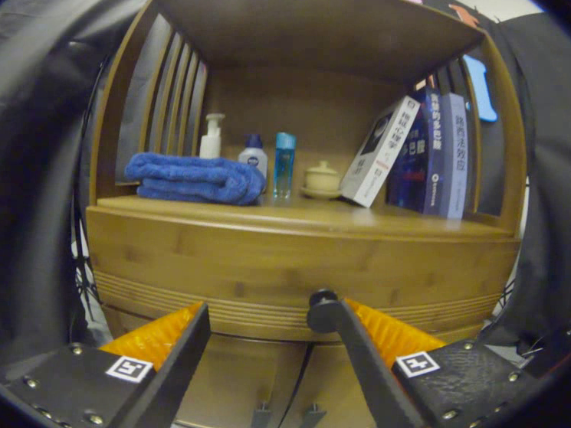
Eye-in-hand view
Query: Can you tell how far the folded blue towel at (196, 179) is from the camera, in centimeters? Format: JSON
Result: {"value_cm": 27.5}
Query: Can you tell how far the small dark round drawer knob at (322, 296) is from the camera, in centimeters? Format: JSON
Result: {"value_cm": 19.9}
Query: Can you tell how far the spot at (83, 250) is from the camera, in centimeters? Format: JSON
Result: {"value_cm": 63.1}
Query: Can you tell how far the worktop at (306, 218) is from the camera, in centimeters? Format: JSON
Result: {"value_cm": 24.4}
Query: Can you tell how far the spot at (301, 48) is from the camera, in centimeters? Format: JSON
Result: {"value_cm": 44.1}
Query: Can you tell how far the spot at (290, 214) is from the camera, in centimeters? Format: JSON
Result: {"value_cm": 26.8}
